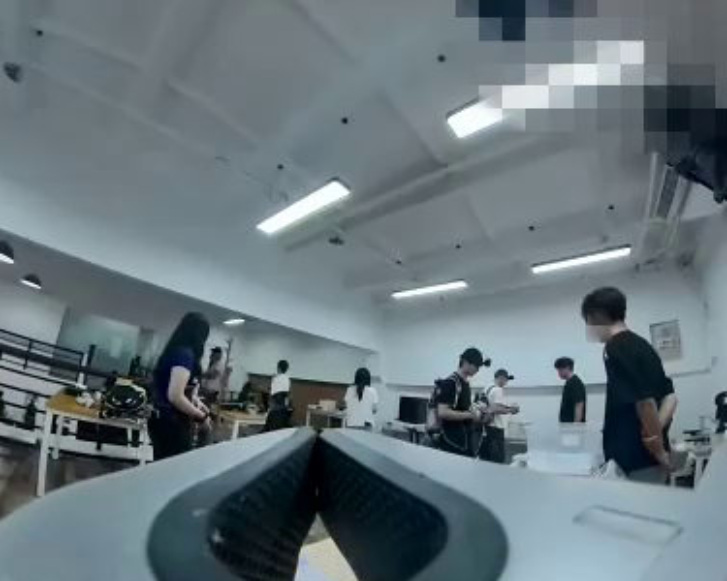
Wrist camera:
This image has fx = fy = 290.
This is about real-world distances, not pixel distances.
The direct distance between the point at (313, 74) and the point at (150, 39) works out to 1.52 metres.
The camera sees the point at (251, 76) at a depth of 2.14 metres.
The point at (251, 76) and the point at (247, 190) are 1.67 metres apart.
